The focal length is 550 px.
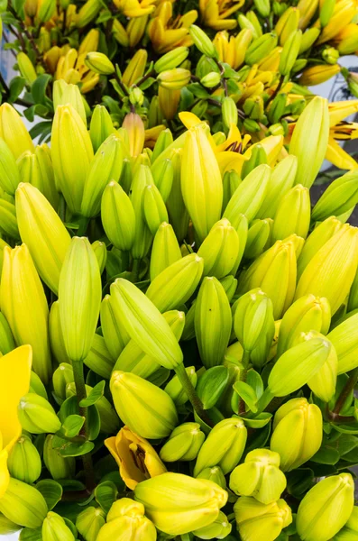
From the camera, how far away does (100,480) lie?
0.22 meters

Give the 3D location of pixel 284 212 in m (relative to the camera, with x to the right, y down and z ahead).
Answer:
(0.05, -0.03, 0.25)

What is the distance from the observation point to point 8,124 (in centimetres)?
28

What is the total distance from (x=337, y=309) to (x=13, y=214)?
5.9 inches

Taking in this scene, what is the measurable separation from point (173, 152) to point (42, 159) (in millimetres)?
63

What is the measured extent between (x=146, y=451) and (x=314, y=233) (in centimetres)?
12

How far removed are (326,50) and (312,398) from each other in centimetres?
42

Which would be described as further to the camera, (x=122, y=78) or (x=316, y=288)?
(x=122, y=78)

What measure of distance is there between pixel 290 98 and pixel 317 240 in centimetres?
33

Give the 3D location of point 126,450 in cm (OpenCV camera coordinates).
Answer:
(-2, 7, 21)

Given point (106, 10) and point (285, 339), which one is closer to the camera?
point (285, 339)

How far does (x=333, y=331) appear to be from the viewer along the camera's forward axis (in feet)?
0.67

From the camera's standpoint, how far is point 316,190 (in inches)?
38.6

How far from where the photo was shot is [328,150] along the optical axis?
1.63ft

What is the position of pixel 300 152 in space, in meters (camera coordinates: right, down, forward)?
(0.06, -0.06, 0.28)

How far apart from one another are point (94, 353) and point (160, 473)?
0.05 meters

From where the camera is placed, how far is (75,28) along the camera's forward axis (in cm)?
55

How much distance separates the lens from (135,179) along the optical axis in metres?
0.25

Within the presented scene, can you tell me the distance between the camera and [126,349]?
0.69 ft

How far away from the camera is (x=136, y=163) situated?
0.91 feet
